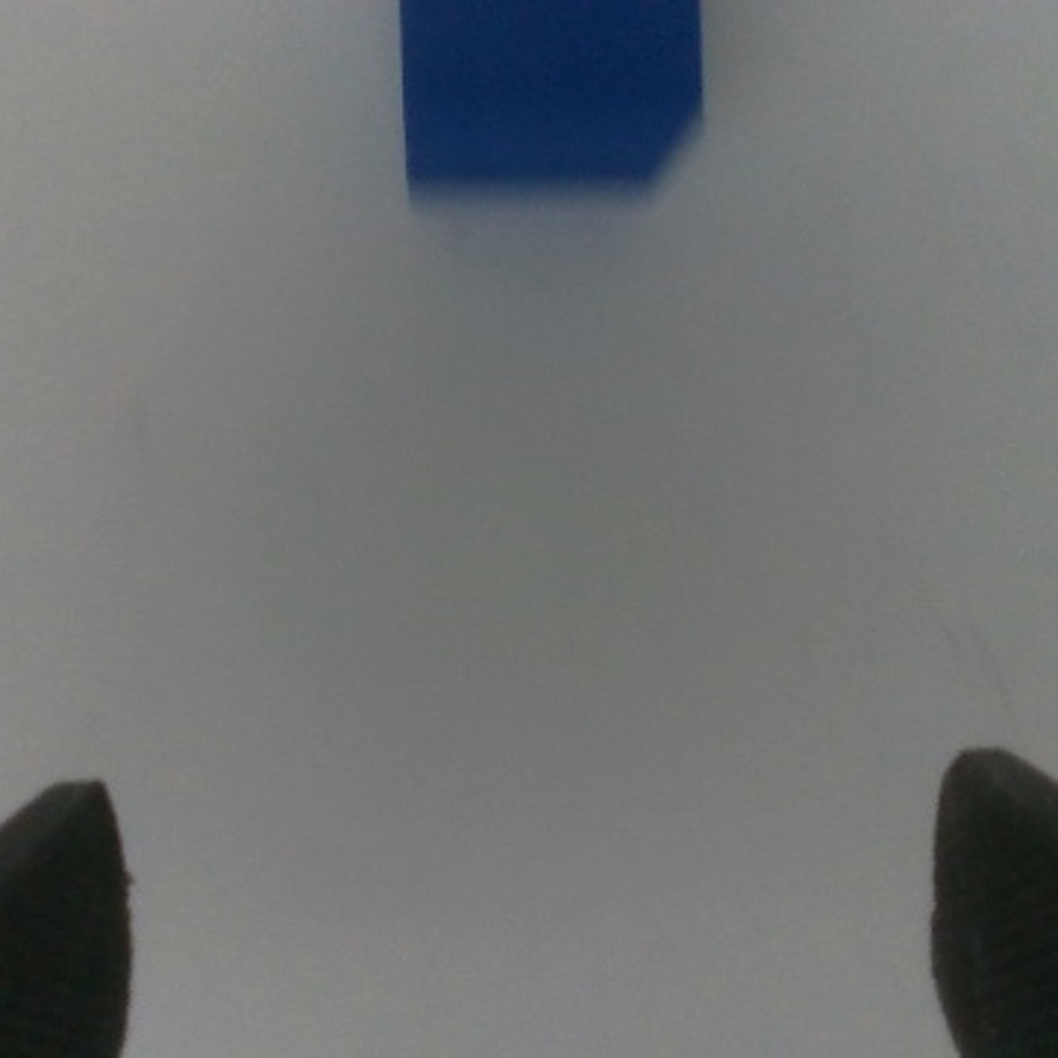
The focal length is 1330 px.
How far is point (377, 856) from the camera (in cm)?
26.2
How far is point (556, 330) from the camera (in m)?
0.26
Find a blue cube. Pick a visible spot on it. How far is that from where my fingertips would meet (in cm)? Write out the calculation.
Where the fingertips would meet: pixel (543, 875), depth ≈ 11.9 cm
Blue cube: pixel (548, 83), depth ≈ 21.0 cm
Ahead = object depth - fingertip depth = 21.0 - 11.9 = 9.1 cm
Right of the fingertips ≈ 0.4 cm
Down from the fingertips ≈ -10.1 cm
Distance = √(ahead² + right² + down²) = √(9.1² + 0.4² + (-10.1)²) = 13.6 cm
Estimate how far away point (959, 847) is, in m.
0.11
